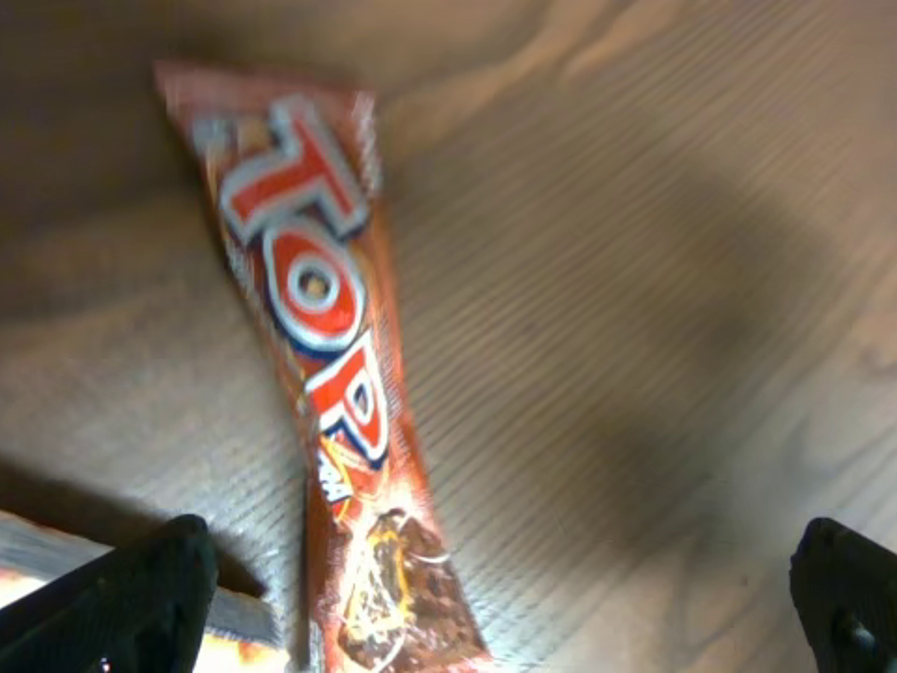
Q1. Relative to the TCP, is the orange packet near (275, 129) off to the right?
A1. Nope.

Q2. If the hand keeps moving straight where it points, how far until the fingertips are level with the orange packet near (275, 129)? Tell me briefly.
A2. The orange packet near (275, 129) is 0.076 metres ahead.

